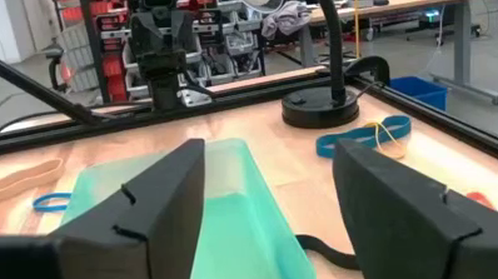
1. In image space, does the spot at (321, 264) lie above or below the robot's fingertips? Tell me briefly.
The spot at (321, 264) appears below the robot's fingertips in the image.
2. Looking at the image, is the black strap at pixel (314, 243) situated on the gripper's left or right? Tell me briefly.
The black strap at pixel (314, 243)? right.
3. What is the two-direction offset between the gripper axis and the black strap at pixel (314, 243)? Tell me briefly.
Move 7cm right and 21cm down.
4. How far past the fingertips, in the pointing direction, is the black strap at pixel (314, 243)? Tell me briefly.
20cm more.
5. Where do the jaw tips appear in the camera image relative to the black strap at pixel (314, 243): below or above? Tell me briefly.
The jaw tips appear above the black strap at pixel (314, 243) in the camera image.
